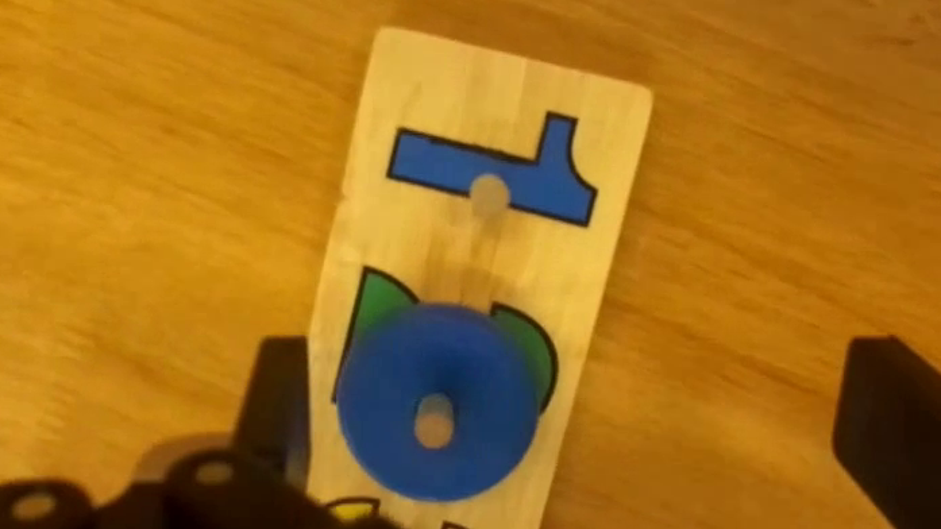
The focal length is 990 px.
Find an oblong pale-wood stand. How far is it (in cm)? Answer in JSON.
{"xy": [415, 238], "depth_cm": 19.9}
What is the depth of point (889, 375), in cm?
14.7
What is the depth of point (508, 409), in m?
0.19
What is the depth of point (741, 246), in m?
0.20
